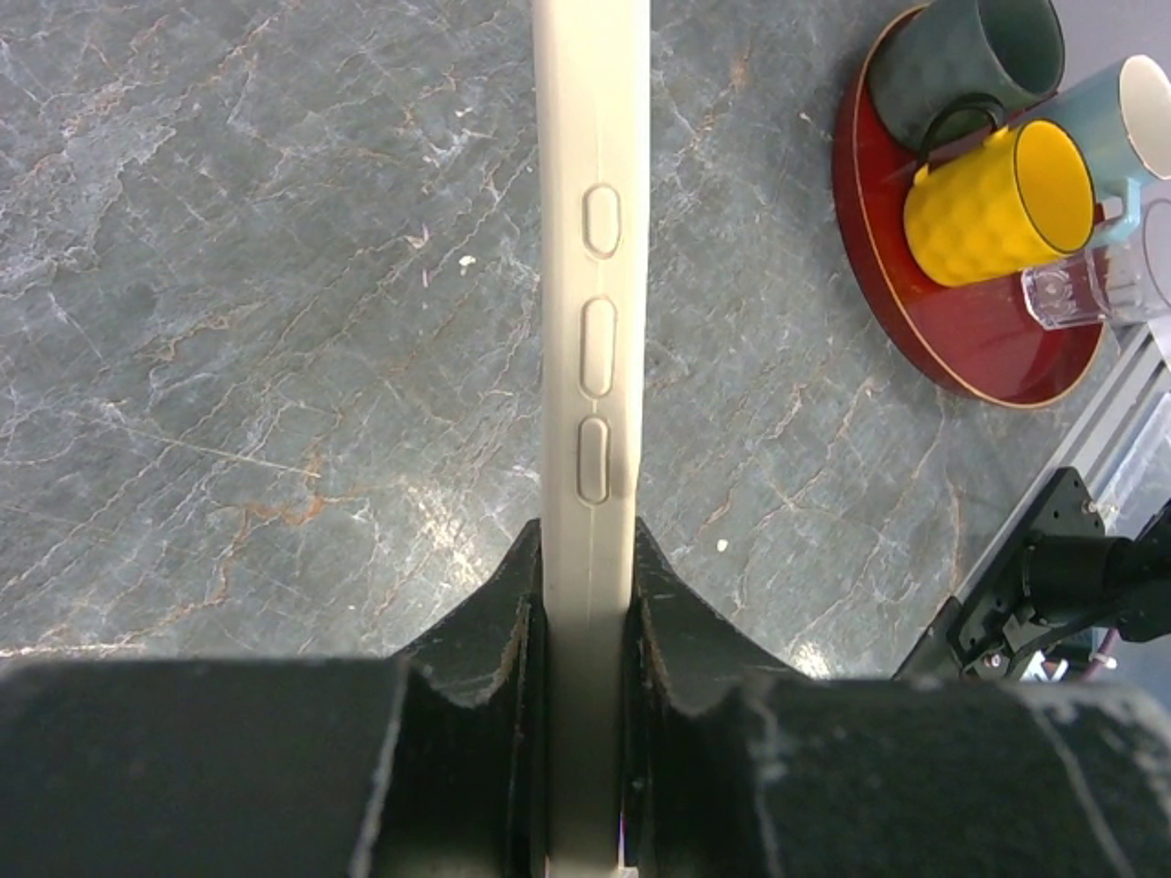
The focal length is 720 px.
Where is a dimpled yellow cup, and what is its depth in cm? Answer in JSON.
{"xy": [1007, 209], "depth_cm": 42.9}
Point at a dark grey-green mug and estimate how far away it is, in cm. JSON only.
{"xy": [965, 46], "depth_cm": 43.0}
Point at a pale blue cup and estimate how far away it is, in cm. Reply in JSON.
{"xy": [1117, 114], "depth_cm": 44.4}
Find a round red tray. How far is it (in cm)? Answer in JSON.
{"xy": [974, 339], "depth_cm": 52.6}
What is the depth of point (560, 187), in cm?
8.1
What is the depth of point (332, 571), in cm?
30.1
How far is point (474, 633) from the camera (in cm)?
8.7
